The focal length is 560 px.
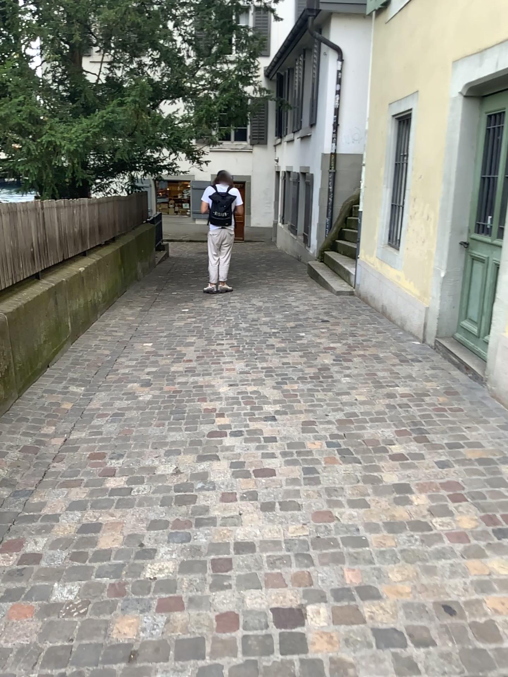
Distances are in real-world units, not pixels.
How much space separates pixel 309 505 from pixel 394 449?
0.74 meters

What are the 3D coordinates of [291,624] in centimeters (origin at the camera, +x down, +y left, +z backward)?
(96, -12, -183)

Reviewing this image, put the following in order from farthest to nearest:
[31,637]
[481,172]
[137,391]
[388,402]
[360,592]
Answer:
[481,172], [137,391], [388,402], [360,592], [31,637]

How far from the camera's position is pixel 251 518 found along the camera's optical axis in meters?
2.44

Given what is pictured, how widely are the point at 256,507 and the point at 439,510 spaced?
80 cm

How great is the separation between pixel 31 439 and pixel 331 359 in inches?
96.0

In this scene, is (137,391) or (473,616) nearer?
(473,616)

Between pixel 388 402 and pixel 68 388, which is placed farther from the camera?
pixel 68 388

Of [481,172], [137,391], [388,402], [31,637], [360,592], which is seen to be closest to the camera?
[31,637]

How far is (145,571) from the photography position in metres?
2.12

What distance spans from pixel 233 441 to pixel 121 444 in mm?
642

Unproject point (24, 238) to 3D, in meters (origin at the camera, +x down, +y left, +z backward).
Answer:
(-0.73, 1.80, -4.42)

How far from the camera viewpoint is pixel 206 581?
204 centimetres

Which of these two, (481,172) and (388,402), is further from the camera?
(481,172)

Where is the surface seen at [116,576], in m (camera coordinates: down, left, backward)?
(0.92, 0.51, -2.09)

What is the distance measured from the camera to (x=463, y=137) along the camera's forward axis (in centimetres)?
451

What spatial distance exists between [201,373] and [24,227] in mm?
1802

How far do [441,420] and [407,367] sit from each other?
1039mm

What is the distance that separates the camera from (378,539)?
226 centimetres

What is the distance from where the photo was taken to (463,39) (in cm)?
429

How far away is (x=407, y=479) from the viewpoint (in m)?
2.74

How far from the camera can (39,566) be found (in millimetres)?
2168

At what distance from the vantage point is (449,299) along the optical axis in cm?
478
